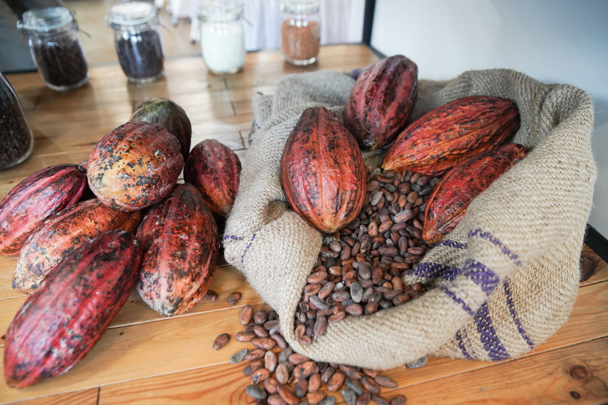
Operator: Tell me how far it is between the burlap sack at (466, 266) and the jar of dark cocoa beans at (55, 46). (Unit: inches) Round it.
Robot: 35 inches.
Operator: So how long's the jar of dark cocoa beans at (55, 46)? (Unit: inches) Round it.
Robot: 6 inches.
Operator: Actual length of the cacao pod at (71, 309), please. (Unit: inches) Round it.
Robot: 7 inches.
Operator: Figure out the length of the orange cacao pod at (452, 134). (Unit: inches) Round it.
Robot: 7 inches.
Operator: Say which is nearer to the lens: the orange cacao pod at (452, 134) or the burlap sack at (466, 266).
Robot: The burlap sack.
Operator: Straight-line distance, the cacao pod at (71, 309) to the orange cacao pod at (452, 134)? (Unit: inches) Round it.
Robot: 19 inches.
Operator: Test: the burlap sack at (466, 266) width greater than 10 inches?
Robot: Yes.
